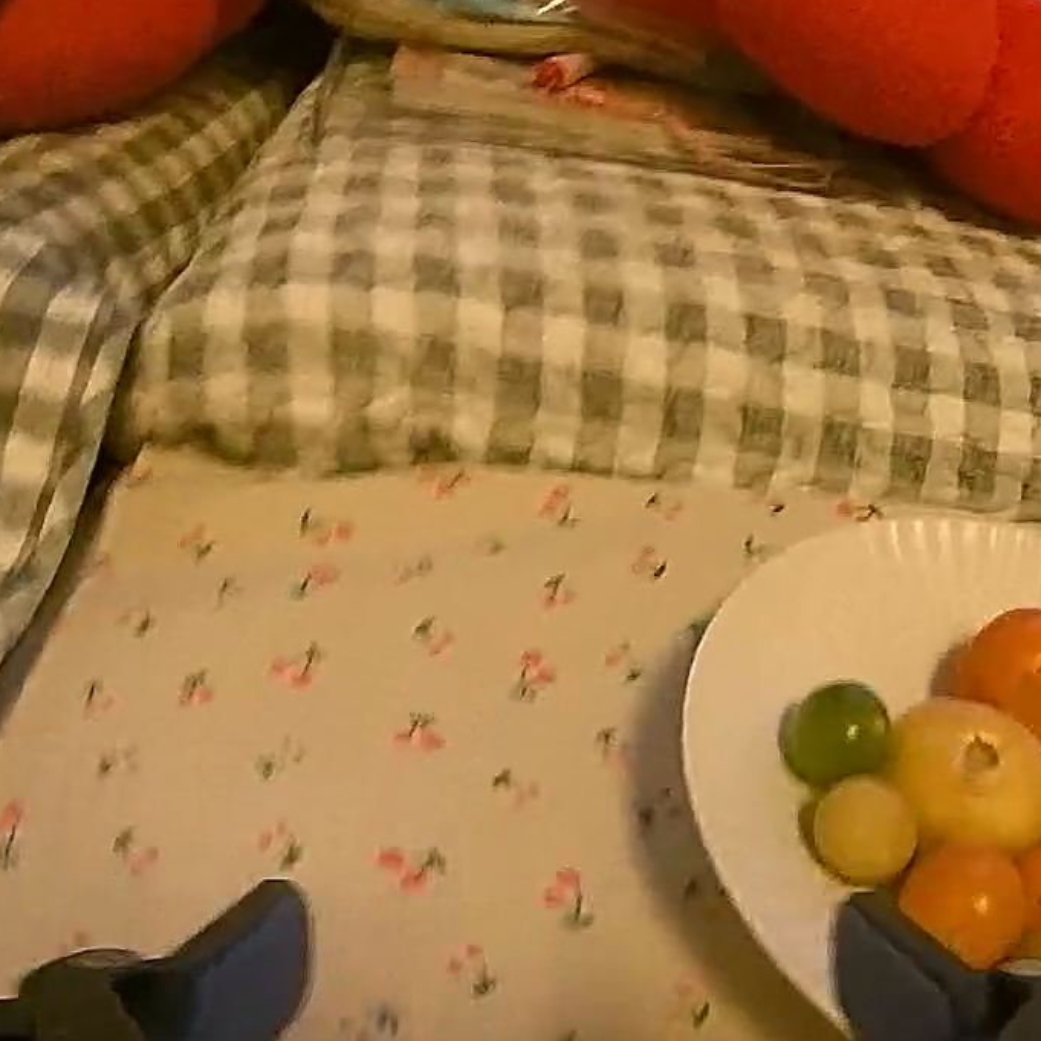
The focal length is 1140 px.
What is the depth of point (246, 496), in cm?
38.1
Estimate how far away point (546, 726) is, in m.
0.332
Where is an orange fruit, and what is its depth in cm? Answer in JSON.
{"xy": [1026, 665], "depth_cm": 30.3}
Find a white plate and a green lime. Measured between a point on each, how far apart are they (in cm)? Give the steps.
White plate: pixel (873, 603), depth ~ 33.9 cm
Green lime: pixel (838, 728), depth ~ 28.6 cm
Gap across the image ~ 4.2 cm
Depth gap = 33.9 - 28.6 = 5.3 cm
Straight-line distance = sqrt(gap across the image**2 + depth gap**2) = sqrt(4.2**2 + 5.3**2) = 6.8 cm
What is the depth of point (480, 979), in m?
0.272
